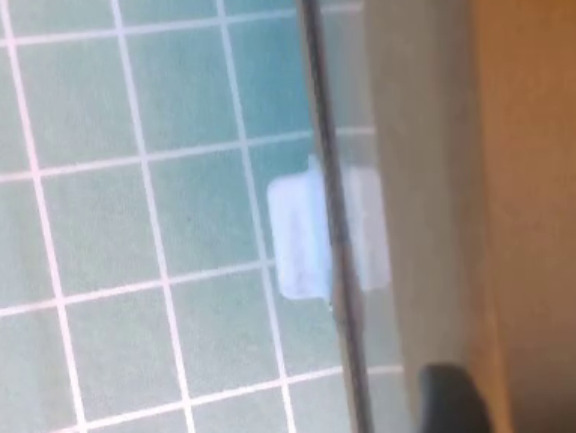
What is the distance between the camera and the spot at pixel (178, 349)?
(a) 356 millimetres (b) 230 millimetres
a
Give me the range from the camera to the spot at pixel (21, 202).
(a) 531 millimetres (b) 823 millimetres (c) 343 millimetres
c
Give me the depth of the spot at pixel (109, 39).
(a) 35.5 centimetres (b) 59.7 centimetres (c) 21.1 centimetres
a
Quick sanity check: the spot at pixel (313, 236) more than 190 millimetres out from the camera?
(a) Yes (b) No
a
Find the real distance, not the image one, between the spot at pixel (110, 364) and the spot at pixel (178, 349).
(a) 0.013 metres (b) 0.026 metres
b
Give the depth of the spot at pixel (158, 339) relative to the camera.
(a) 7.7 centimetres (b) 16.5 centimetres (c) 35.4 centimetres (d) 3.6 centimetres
c
